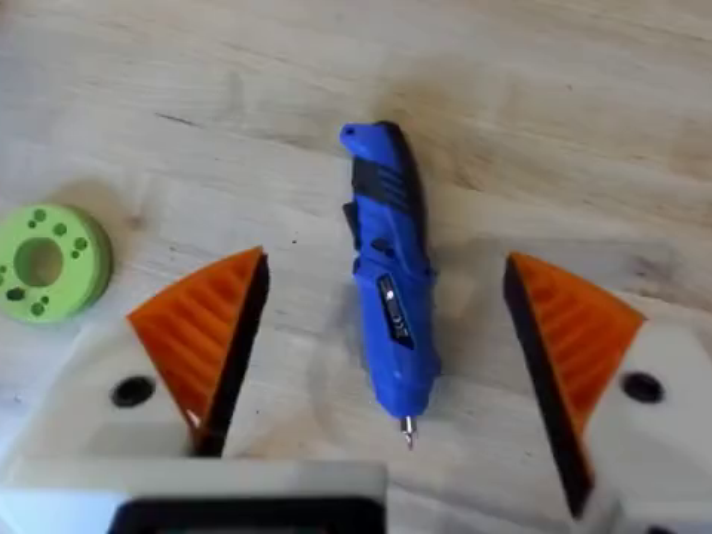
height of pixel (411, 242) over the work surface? About 3.6 centimeters
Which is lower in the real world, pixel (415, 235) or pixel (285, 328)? Pixel (285, 328)
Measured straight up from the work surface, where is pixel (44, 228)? About 2.0 centimeters
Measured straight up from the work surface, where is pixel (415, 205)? About 3.0 centimeters
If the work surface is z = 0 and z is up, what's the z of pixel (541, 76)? About 0.0 centimeters
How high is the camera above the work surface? About 40.1 centimeters
